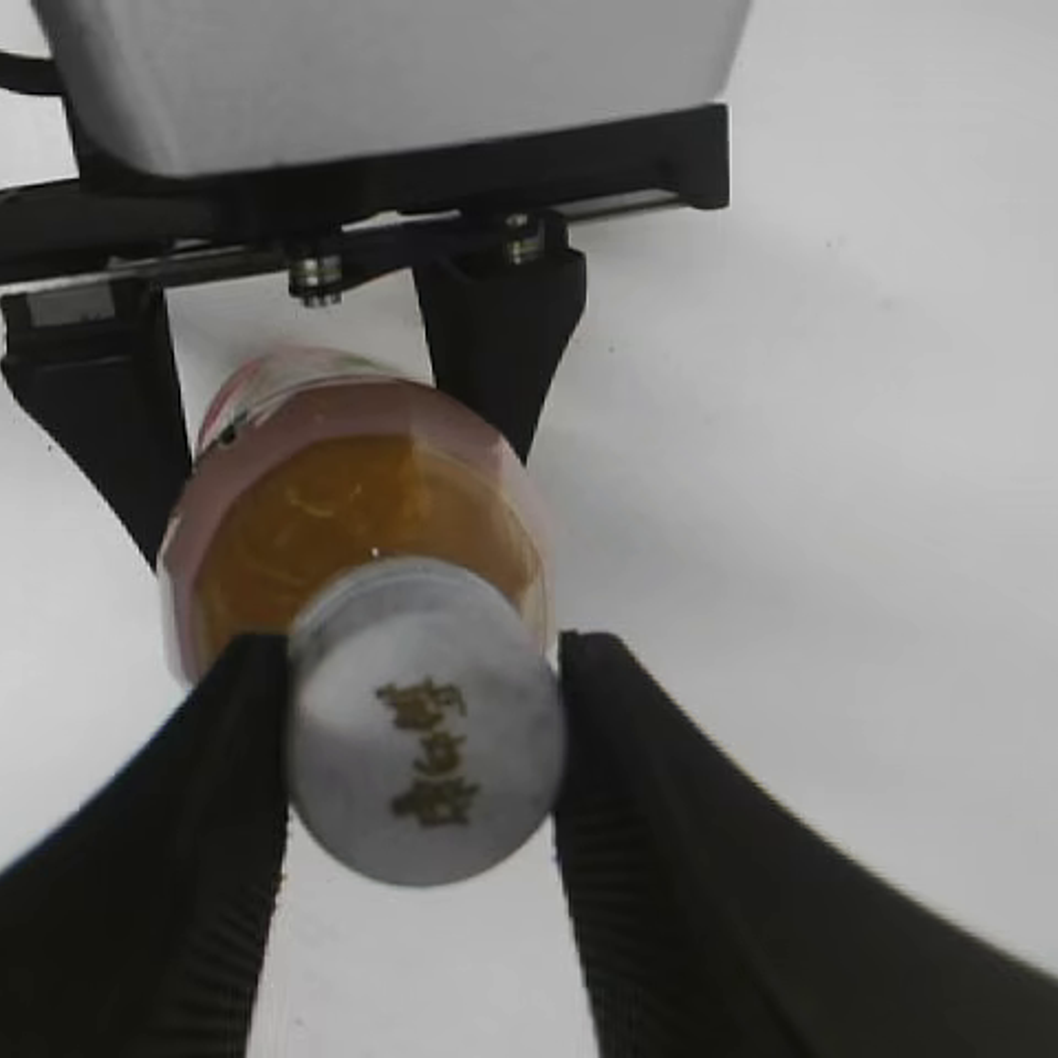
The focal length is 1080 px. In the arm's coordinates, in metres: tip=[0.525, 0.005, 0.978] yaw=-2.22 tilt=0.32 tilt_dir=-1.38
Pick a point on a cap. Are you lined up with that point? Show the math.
Cap: pixel (428, 752)
Spot straight below the gripper: (426, 715)
Gap right in the picture ~ -0.004 m
Gap up in the picture ~ 0.003 m
Picture right, in the arm's axes = (cos(yaw), sin(yaw)) = (cos(-2.22), sin(-2.22)) = (-0.605, -0.797)
Picture up, in the arm's axes = (-sin(yaw), cos(yaw)) = (0.797, -0.605)
Move = gap right * picture right + gap up * picture up = -0.004 * (-0.605, -0.797) + 0.003 * (0.797, -0.605) = (0.005, 0.001) m
Target = tip + move = (0.525, 0.005) + (0.005, 0.001) = (0.530, 0.006) m
Distance to move = sqrt(0.005**2 + 0.001**2) = 0.005 m
Lined up (within 0.02 m)? 0.005 < 0.02, so yes
